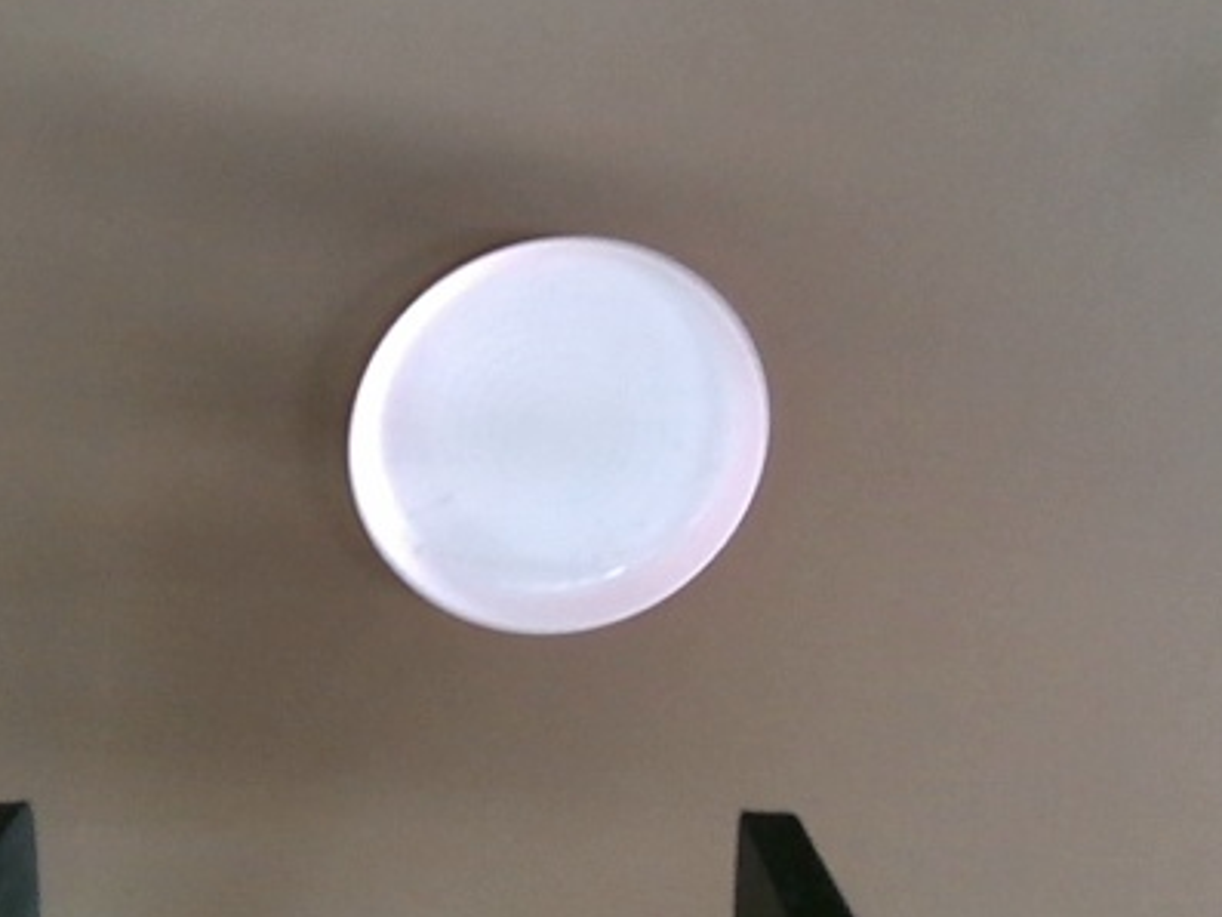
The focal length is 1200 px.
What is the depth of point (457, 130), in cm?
48.8
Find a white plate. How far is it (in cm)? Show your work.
Pixel: (561, 416)
Edges: (352, 435), (764, 435)
Size in pixels = 764 - 352 = 412 px
True size ≈ 18.3 cm
Depth = focal length * true size / size in pixels = 1200 * 18.3 / 412 = 53.3 cm
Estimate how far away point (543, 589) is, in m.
0.549
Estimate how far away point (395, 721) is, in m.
0.572
